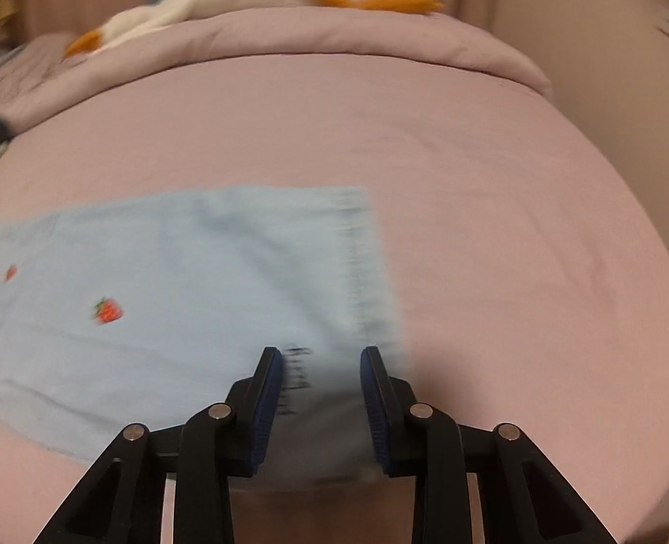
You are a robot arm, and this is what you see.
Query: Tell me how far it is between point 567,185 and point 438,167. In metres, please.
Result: 0.15 m
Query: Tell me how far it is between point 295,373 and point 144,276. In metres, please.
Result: 0.11 m
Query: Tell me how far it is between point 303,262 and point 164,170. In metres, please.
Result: 0.15 m
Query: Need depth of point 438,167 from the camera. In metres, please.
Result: 0.21 m
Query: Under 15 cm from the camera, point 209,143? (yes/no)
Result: No
